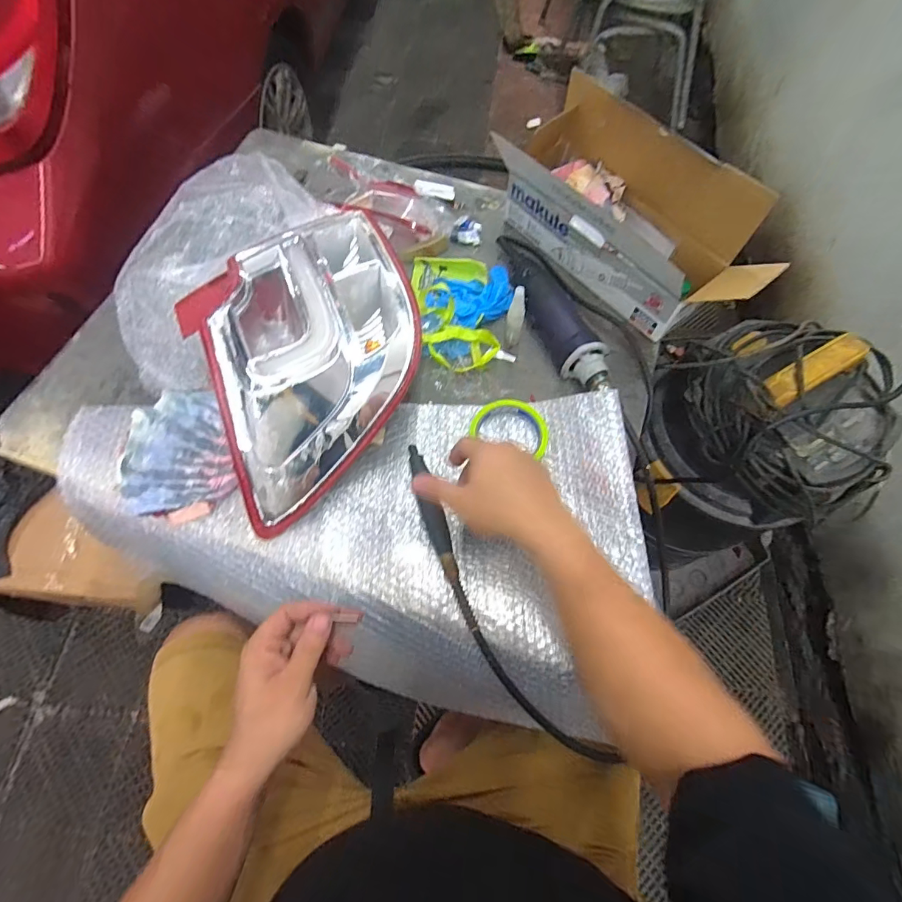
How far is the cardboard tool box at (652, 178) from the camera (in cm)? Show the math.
Opposite edges: (539, 127), (752, 298)
True span ≈ 37.0 cm
Span in pixels = √((752 − 539)² + (298 − 127)²) = 273 px
Focal length ≈ 450 px
Depth = focal length × true span ÷ span in pixels = 450 × 37.0 ÷ 273 = 61.0 cm
